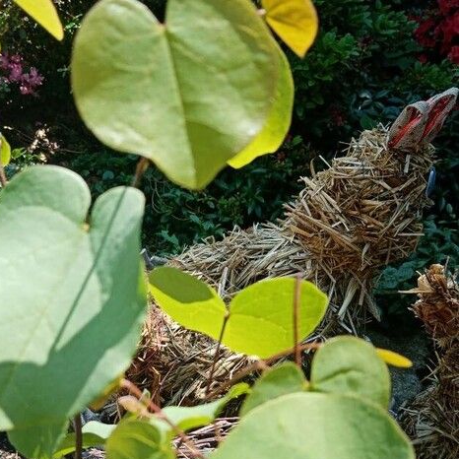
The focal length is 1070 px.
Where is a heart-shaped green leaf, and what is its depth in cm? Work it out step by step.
Pixel: (44, 304)
Endpoints: (12, 440), (80, 177)
Size in pixels = sqrt((80 - 12)**2 + (440 - 177)**2) = 272 px
Actual size ~ 9.3 cm
Distance = focal length * actual size / size in pixels = 1070 * 9.3 / 272 = 36.6 cm
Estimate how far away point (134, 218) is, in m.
0.37
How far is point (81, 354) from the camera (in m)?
0.36
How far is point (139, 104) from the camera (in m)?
0.36
